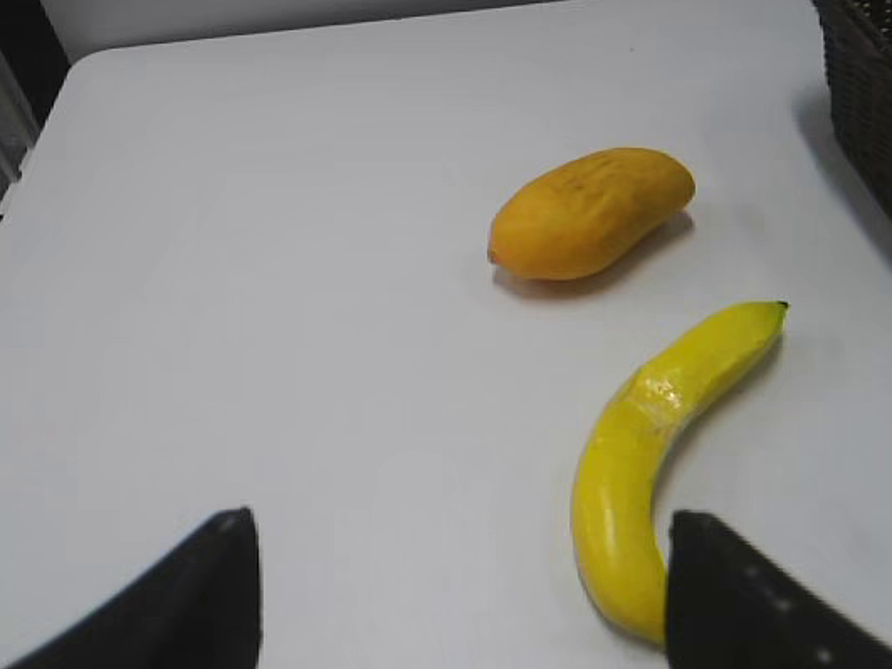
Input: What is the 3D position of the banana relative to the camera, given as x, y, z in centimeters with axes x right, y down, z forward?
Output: (6.5, 7.8, 31.3)
